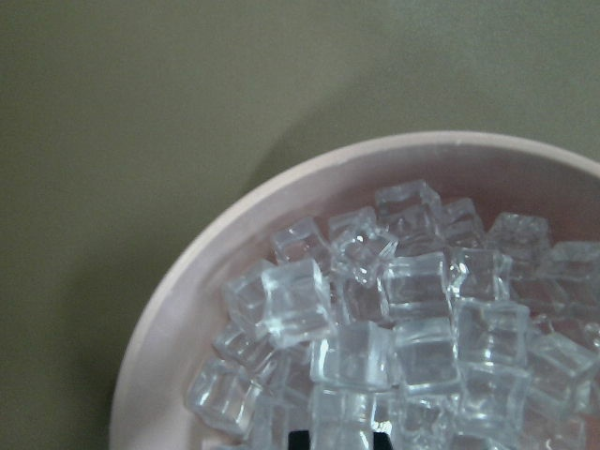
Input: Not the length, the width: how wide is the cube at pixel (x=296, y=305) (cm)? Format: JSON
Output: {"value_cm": 2.4}
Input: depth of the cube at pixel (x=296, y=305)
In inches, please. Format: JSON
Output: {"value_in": 6.1}
